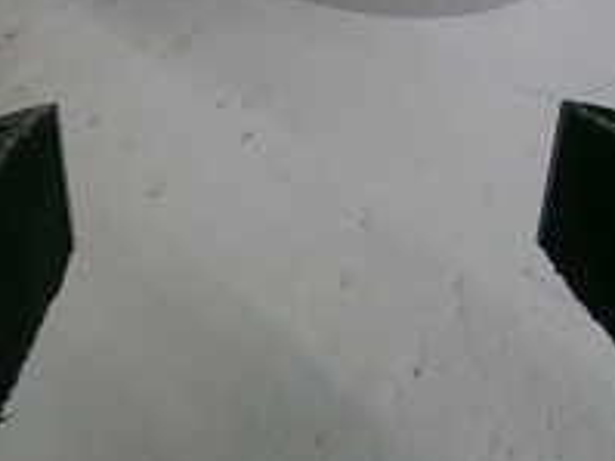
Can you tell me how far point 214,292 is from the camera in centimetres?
16.2

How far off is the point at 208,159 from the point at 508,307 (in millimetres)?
87

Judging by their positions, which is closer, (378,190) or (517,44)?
(378,190)

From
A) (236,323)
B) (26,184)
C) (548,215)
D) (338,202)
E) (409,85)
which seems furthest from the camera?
(409,85)

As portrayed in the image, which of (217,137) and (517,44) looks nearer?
(217,137)

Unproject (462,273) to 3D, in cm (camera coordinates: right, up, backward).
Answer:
(3.9, -1.1, -17.5)

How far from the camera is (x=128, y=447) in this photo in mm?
138

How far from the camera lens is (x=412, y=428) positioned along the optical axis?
150 mm

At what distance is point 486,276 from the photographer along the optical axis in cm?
17.5

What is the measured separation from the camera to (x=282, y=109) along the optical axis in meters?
0.20

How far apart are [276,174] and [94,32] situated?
82mm

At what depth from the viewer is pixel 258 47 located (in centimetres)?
21.5

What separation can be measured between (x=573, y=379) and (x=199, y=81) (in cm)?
13.0

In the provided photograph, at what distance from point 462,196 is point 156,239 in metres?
0.08

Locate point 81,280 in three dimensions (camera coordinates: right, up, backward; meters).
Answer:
(-0.054, -0.012, -0.159)

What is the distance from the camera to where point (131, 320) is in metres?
0.15

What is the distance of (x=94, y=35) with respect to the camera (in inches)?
8.24

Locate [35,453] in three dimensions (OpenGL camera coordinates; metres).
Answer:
(-0.055, -0.045, -0.135)

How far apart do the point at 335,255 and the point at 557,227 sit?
6.6 centimetres

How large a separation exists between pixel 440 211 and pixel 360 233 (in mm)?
24

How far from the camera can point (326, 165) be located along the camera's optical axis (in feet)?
0.62

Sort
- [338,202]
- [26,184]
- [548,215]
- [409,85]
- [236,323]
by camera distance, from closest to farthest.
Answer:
[26,184] < [548,215] < [236,323] < [338,202] < [409,85]

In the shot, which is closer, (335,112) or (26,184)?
(26,184)
